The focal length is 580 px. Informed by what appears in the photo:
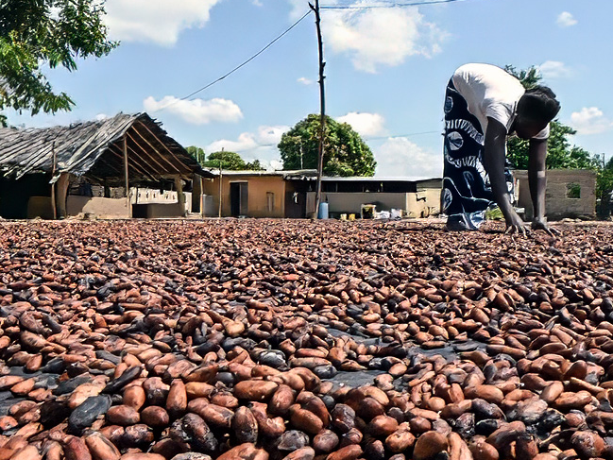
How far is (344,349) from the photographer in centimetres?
202

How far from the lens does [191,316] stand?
2.31 m

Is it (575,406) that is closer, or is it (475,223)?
(575,406)

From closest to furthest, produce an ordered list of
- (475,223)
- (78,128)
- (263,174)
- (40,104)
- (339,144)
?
(475,223) < (40,104) < (78,128) < (263,174) < (339,144)

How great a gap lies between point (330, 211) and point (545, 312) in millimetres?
19749

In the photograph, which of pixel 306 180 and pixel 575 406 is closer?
pixel 575 406

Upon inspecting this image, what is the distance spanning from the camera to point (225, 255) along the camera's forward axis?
388 cm

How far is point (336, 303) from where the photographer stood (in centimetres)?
268

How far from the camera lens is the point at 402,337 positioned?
2.17m

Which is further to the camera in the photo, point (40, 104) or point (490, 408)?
point (40, 104)

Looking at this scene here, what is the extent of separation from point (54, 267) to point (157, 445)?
7.88 ft

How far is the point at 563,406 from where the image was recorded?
4.74ft

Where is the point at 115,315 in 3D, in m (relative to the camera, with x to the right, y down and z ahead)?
(-0.79, 0.36, 2.46)

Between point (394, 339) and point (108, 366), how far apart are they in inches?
39.2

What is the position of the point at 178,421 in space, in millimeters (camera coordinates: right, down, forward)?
(-308, 465, 1421)

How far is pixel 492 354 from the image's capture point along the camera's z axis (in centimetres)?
194

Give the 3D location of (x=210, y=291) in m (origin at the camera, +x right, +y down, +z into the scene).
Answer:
(-0.50, 0.32, 3.03)

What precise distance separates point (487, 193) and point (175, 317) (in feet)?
12.9

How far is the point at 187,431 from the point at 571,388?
1028mm

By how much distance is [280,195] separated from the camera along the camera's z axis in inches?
876

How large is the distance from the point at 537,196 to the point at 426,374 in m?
4.21

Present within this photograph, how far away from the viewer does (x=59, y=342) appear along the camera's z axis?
2.14m

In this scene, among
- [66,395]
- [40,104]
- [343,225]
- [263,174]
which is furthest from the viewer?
[263,174]
